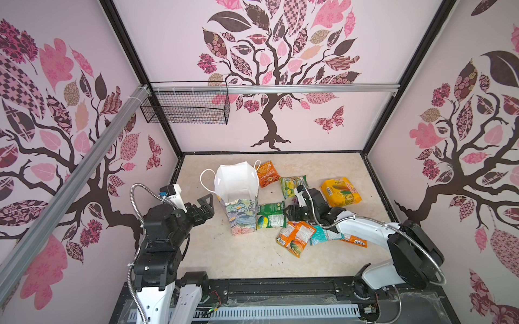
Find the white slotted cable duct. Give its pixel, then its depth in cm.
(345, 309), 72.1 cm
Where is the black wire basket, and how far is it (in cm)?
(200, 107), 81.4 cm
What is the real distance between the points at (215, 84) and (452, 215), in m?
1.095
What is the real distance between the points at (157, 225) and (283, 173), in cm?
78.6
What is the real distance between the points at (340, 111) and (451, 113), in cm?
47.3
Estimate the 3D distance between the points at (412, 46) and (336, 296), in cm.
107.6
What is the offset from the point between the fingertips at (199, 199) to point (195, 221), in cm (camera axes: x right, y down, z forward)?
1.5, 5.2, -8.7
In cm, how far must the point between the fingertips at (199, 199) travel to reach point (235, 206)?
13.1
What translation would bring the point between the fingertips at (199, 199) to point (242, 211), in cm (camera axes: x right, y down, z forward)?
13.1, 6.3, 10.8
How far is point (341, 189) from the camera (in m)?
0.994
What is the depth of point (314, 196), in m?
0.682
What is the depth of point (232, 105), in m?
1.018
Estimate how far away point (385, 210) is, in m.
0.989
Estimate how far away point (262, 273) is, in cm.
80.1
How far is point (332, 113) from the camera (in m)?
1.109
